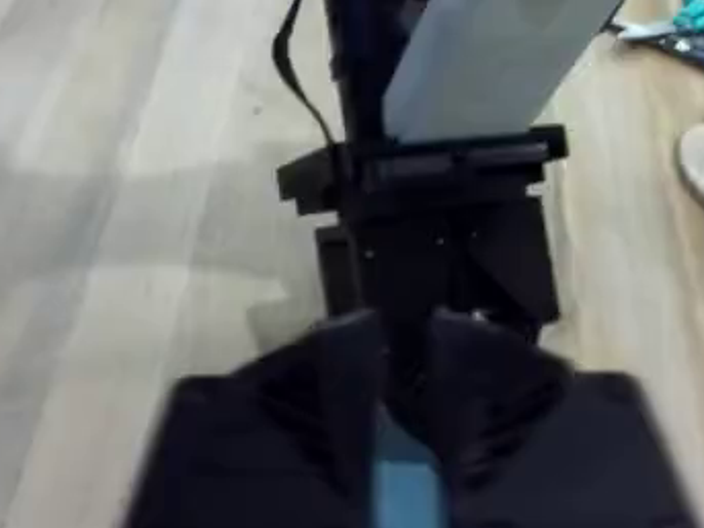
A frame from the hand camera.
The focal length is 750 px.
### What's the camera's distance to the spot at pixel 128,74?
Around 46.5 centimetres

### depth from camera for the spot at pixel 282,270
Around 41.5 centimetres

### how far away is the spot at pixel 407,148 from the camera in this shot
Around 26.0 centimetres

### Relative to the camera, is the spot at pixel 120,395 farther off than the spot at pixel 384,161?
Yes

